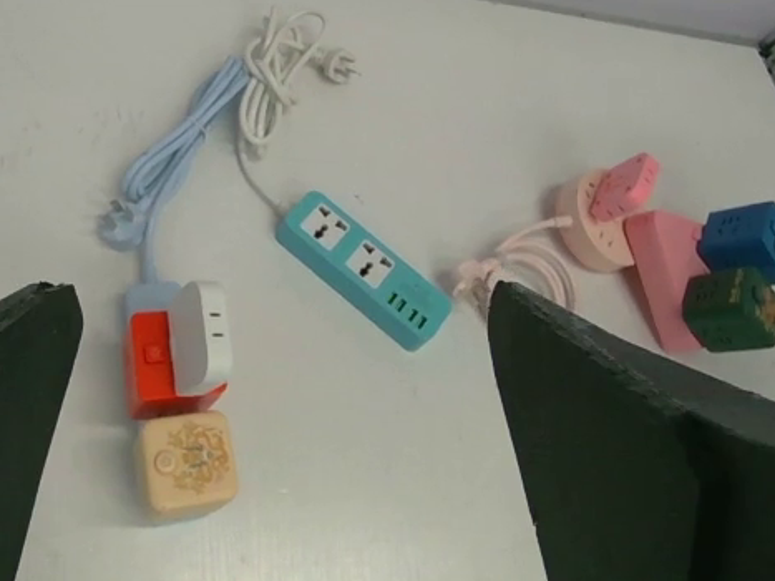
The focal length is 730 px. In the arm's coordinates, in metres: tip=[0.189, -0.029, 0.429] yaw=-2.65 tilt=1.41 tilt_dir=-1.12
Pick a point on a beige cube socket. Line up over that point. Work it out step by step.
Beige cube socket: pixel (185, 442)
Spot straight below the gripper: (126, 516)
Offset right in the image ≈ 0.026 m
Offset up in the image ≈ 0.035 m
Image right, in the arm's axes = (cos(yaw), sin(yaw)) = (cos(-2.65), sin(-2.65)) = (-0.882, -0.472)
Image up, in the arm's axes = (-sin(yaw), cos(yaw)) = (0.472, -0.882)
Move = offset right * image right + offset up * image up = 0.026 * (-0.882, -0.472) + 0.035 * (0.472, -0.882) = (-0.006, -0.043) m
New position = tip + move = (0.189, -0.029) + (-0.006, -0.043) = (0.183, -0.072) m
Length of the move = sqrt((-0.006)^2 + (-0.043)^2) = 0.043 m
Lined up to begin with (within 0.02 m)? 0.043 >= 0.02, so no
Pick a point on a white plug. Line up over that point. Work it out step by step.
White plug: pixel (199, 327)
Spot straight below the gripper: (126, 516)
Offset right in the image ≈ 0.024 m
Offset up in the image ≈ 0.091 m
Image right, in the arm's axes = (cos(yaw), sin(yaw)) = (cos(-2.65), sin(-2.65)) = (-0.882, -0.472)
Image up, in the arm's axes = (-sin(yaw), cos(yaw)) = (0.472, -0.882)
Move = offset right * image right + offset up * image up = 0.024 * (-0.882, -0.472) + 0.091 * (0.472, -0.882) = (0.022, -0.092) m
New position = tip + move = (0.189, -0.029) + (0.022, -0.092) = (0.211, -0.121) m
Length of the move = sqrt(0.022^2 + (-0.092)^2) = 0.095 m
Lined up to begin with (within 0.02 m)? 0.095 >= 0.02, so no
